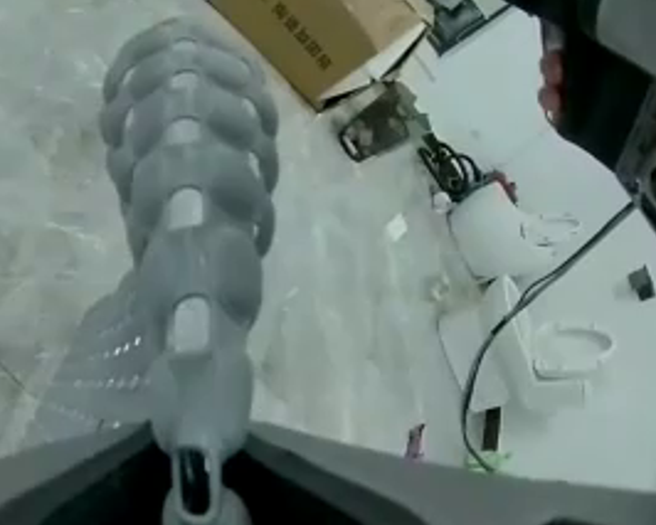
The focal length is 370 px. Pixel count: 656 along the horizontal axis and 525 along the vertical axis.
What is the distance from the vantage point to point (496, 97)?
283.0cm

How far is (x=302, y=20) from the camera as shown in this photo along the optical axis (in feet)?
4.848

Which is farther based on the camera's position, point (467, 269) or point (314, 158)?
point (467, 269)

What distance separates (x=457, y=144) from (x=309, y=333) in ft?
7.974

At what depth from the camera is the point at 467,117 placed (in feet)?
9.646

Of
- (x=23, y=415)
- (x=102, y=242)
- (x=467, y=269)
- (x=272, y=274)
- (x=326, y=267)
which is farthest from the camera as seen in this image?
(x=467, y=269)

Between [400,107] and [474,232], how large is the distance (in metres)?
1.134

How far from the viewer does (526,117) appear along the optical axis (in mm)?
2842

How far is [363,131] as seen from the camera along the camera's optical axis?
1.882m

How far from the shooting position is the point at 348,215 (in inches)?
65.56

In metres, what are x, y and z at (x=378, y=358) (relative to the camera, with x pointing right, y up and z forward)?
(0.201, -0.366, 1.479)

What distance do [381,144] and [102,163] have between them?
1416 mm

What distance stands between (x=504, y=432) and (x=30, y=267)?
2.417 meters

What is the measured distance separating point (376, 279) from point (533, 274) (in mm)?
1732

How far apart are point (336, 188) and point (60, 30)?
1.245m

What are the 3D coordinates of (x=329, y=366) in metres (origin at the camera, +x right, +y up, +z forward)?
(0.013, -0.338, 1.239)

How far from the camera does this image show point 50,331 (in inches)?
23.50

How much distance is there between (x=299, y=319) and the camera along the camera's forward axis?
47.17 inches

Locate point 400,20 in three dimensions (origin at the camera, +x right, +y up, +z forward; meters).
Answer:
(0.353, 0.969, 1.433)

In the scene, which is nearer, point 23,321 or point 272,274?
point 23,321

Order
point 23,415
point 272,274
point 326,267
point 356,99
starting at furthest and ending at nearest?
point 356,99, point 326,267, point 272,274, point 23,415

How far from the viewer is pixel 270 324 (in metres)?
1.089
